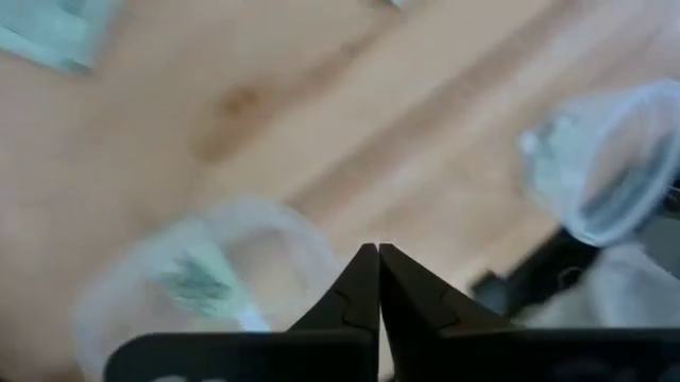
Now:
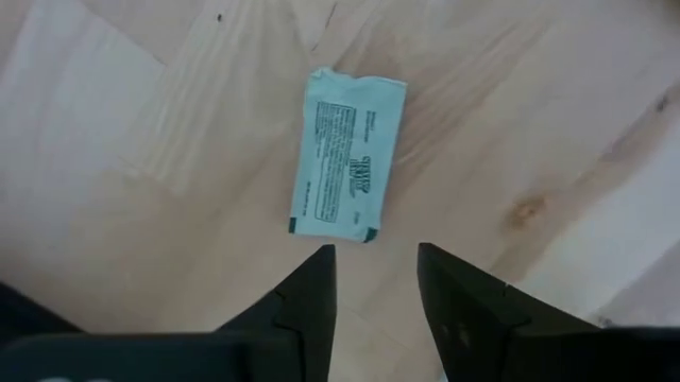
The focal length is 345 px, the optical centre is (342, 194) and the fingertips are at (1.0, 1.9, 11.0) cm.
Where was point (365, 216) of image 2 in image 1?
[72, 45]
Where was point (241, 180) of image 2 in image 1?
out of view
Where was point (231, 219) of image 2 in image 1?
out of view
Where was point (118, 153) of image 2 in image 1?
out of view
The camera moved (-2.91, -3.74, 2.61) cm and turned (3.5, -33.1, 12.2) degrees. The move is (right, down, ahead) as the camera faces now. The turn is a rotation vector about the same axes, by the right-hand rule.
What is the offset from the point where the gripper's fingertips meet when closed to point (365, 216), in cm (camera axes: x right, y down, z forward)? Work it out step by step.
In image 1: (72, 45)
Lens distortion: small
With the camera's turn undone = (72, 45) rotated by (-3.5, 33.1, -12.2) degrees = (297, 127)
Shift in y = 127 - 216 = -89 px
Pixels from centre = 127 - 194 = -67 px
Depth = (focal length * move down - pixels from centre * move ahead) / shift = (345 * (-3.74) - (-67) * 2.61) / (-89) = (-1290.3 - (-174.87)) / (-89) = -1115.43 / (-89) = 12.5 cm
Right of the camera = (x - centre x) * depth / focal length = (365 - 342) * 12.5 / 345 = 0.8 cm
Down from the camera = (y - centre y) * depth / focal length = (216 - 194) * 12.5 / 345 = 0.8 cm
Offset = (right, down, depth) - fingertips = (0.8, 0.8, 12.5) - (1.0, 1.9, 11.0) = (-0.2, -1.1, 1.5) cm
Between the fingers? no
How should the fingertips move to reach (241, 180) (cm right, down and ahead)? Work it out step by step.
In image 1: out of view, so can't triangulate
Depth ~ 12.6 cm
Right of the camera = (x - centre x) * depth / focal length = (241 - 342) * 12.6 / 345 = -3.7 cm
Down from the camera = (y - centre y) * depth / focal length = (180 - 194) * 12.6 / 345 = -0.5 cm
Offset = (right, down, depth) - fingertips = (-3.7, -0.5, 12.6) - (1.0, 1.9, 11.0) = (-4.7, -2.4, 1.6) cm
Between the fingers? no
